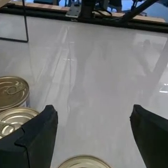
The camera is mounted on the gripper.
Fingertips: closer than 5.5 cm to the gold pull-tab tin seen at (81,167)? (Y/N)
N
